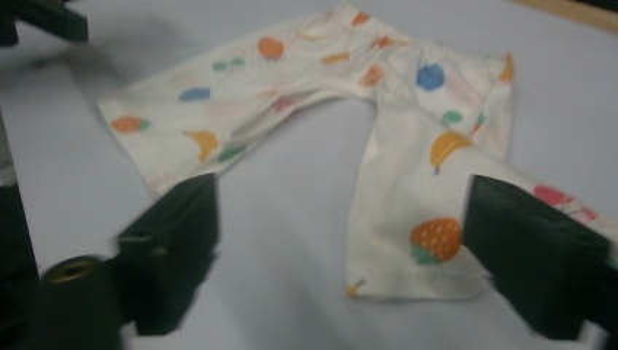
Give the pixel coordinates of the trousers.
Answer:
[407, 181]

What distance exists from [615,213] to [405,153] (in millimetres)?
130

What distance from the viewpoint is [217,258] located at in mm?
187

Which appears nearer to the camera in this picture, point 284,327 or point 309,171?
point 284,327

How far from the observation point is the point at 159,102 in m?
0.28

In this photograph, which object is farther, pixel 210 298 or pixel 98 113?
pixel 98 113

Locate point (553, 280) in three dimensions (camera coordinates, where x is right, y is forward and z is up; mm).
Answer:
(49, 63, -21)

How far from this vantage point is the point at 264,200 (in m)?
0.21

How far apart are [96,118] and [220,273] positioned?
193 mm

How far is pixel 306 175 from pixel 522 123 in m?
0.17

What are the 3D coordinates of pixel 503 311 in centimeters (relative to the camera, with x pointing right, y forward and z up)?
(9.9, 16.0, -6.9)

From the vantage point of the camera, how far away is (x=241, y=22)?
0.36 m

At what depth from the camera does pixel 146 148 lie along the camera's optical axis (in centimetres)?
24.6

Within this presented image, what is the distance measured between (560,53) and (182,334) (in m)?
0.39

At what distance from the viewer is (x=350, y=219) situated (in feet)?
0.64

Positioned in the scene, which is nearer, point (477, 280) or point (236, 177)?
point (477, 280)

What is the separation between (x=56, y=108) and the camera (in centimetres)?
28.5

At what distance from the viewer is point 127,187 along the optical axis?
0.22m
